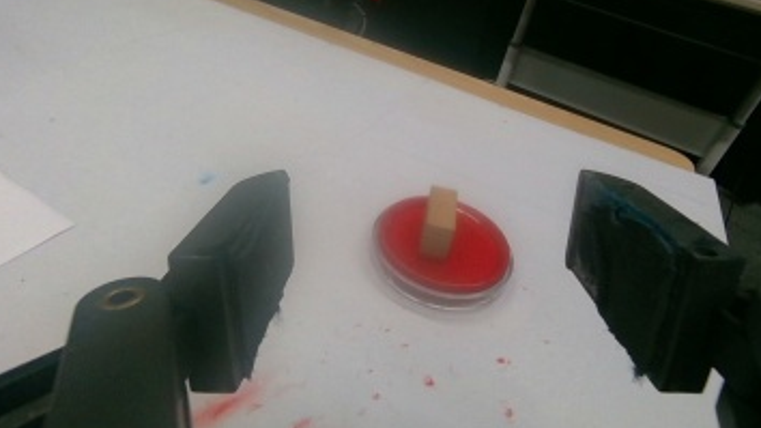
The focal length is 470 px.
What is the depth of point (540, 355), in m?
0.230
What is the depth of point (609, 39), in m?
1.513
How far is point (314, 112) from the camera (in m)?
0.383
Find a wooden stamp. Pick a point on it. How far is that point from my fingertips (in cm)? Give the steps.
Where the fingertips would meet: at (431, 216), depth ≈ 11.2 cm
Wooden stamp: at (437, 222), depth ≈ 23.7 cm
Ahead = object depth − fingertip depth = 23.7 − 11.2 = 12.5 cm
Right of the fingertips ≈ 1.3 cm
Down from the fingertips ≈ 1.1 cm
Straight-line distance = √(ahead² + right² + down²) = √(12.5² + 1.3² + 1.1²) = 12.6 cm
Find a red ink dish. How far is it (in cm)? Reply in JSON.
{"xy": [484, 263], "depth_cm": 25.4}
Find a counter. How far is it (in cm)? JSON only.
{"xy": [102, 93], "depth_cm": 34.4}
